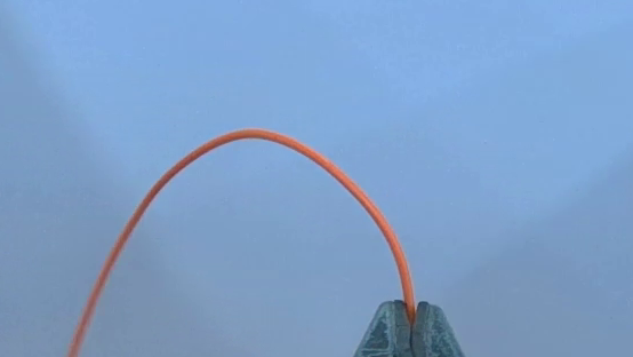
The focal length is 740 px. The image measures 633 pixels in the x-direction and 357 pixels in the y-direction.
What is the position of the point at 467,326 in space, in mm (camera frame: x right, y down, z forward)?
(175, 169, 827)

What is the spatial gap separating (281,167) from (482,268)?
0.252 meters

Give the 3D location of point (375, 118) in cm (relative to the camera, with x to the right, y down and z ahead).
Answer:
(5.8, -5.6, 70.9)

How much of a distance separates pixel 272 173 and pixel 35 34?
22.8 centimetres

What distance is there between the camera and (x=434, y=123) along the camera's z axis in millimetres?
718

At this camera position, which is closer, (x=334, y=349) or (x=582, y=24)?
(x=582, y=24)

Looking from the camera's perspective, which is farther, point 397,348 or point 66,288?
point 66,288

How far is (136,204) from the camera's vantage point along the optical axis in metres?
0.712

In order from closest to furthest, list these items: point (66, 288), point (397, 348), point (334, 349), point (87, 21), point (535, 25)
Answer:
point (397, 348) → point (87, 21) → point (535, 25) → point (66, 288) → point (334, 349)

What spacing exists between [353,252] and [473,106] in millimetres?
191

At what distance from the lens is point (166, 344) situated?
0.780 metres

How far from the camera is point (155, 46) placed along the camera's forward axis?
2.162 feet

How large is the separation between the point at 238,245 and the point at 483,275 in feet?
0.882

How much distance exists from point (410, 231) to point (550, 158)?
0.537 ft

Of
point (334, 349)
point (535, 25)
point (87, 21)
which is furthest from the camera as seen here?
point (334, 349)

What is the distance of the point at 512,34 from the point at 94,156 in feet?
1.299

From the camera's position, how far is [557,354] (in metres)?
0.863

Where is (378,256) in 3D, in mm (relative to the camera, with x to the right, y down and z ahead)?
(67, 82, 771)

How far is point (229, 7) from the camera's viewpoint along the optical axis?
2.145 ft

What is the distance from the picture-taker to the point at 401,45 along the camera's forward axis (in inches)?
26.90

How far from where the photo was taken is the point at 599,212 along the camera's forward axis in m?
0.786

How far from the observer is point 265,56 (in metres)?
0.674

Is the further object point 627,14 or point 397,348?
point 627,14
